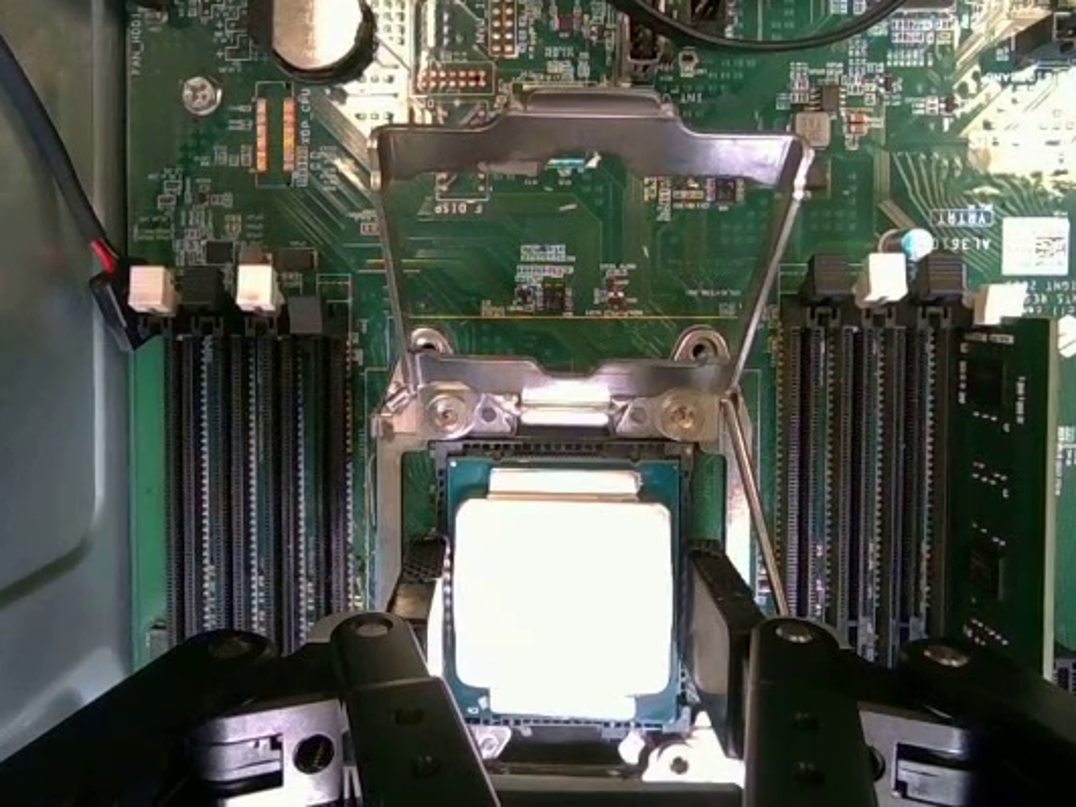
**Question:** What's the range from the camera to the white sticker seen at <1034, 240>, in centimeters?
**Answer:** 15.8 cm.

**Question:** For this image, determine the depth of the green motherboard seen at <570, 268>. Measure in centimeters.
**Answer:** 16.2 cm.

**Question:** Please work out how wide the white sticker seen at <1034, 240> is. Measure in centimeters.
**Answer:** 1.3 cm.

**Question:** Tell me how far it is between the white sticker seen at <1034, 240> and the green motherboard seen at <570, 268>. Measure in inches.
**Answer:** 3.7 in.

